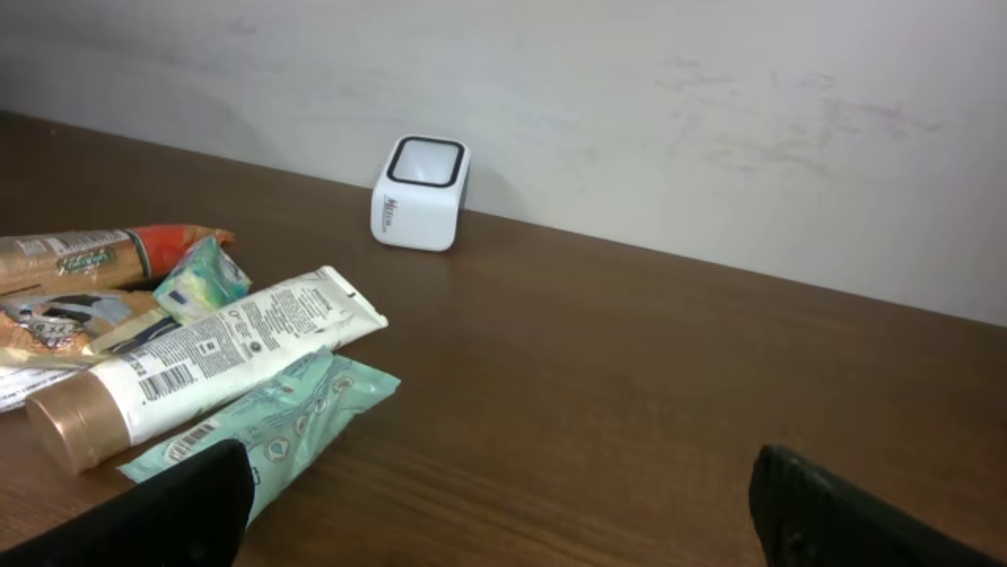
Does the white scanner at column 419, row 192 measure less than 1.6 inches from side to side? Nope.
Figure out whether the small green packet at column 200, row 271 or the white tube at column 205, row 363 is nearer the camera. The white tube.
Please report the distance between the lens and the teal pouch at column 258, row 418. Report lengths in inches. 11.0 inches.
